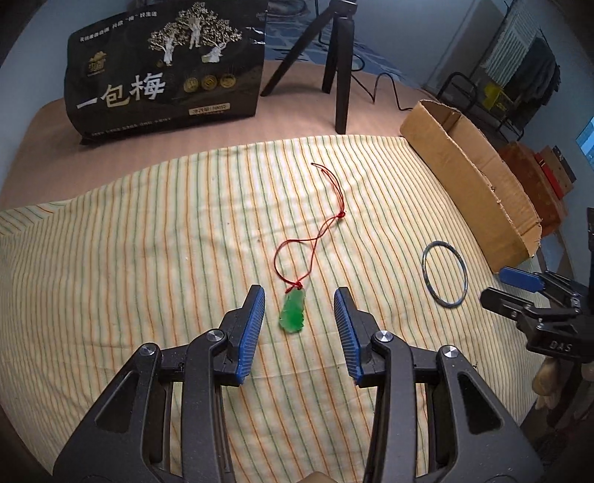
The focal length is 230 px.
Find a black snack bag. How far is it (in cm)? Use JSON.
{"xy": [163, 67], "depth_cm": 15.7}
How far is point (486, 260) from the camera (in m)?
0.223
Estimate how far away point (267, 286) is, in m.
0.156
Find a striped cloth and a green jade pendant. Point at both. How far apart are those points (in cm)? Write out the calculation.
Striped cloth: at (149, 242), depth ≈ 14.9 cm
Green jade pendant: at (293, 311), depth ≈ 15.0 cm
Gap in the image plane ≈ 12.1 cm
Depth gap = 15.0 - 14.9 = 0.1 cm
Distance = √(gap in the image plane² + depth gap²) = √(12.1² + 0.1²) = 12.1 cm
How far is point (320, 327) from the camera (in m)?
0.150
